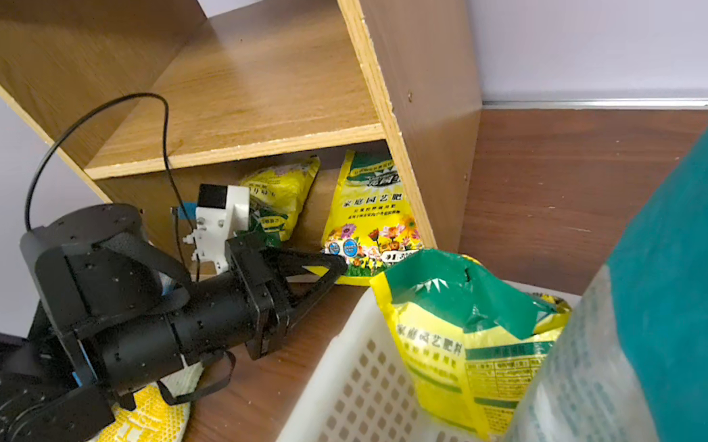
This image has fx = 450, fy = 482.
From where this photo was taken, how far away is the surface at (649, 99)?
Approximately 500 mm.
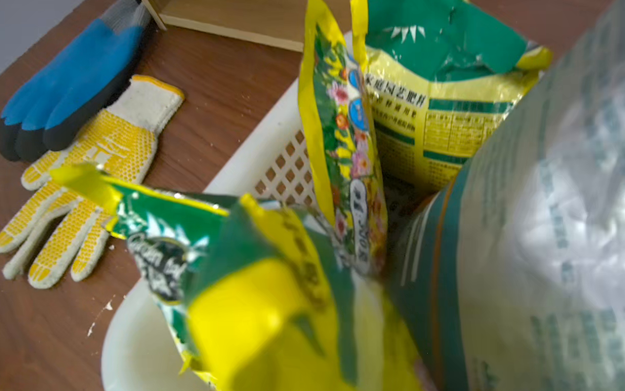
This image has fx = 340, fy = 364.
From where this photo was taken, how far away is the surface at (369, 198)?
Approximately 153 mm.
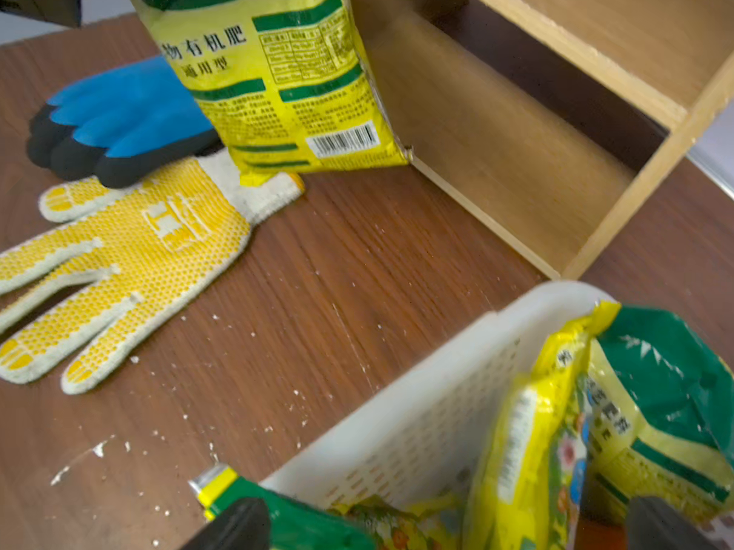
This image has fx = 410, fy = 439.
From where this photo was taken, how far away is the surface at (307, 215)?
Approximately 372 mm.
